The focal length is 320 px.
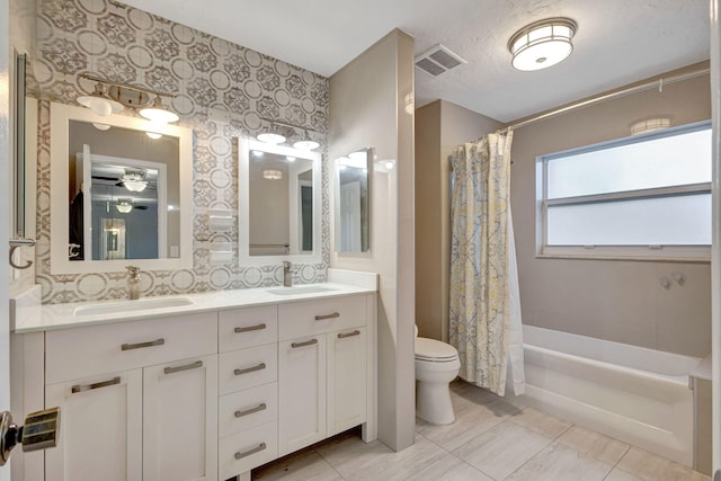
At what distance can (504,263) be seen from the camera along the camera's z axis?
2.37m

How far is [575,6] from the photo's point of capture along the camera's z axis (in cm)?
176

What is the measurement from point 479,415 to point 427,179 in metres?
1.95

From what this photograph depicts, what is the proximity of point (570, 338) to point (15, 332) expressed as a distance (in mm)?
3603

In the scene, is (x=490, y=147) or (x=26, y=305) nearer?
(x=26, y=305)

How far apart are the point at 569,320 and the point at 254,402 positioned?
108 inches

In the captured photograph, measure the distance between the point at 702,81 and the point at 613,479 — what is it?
263cm

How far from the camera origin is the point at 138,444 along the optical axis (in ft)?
4.39

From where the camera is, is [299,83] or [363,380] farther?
[299,83]

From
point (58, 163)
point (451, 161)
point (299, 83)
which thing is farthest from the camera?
point (451, 161)

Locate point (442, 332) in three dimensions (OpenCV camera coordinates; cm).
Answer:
(73, 82, 286)

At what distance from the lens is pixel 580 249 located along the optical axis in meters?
2.91

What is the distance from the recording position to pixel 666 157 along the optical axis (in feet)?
8.18

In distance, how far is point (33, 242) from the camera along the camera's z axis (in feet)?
3.62

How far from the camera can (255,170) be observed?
7.21 ft

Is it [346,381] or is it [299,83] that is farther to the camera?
[299,83]

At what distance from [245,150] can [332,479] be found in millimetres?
2007

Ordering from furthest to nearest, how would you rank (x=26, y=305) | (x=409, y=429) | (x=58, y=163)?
(x=409, y=429) > (x=58, y=163) > (x=26, y=305)

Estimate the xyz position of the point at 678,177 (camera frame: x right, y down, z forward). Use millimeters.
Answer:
(2412, -478, 2438)

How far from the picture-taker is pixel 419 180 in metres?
3.06

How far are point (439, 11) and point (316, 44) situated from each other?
79 centimetres

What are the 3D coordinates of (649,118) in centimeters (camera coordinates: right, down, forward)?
(222, -93, 247)

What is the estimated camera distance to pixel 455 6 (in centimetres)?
176
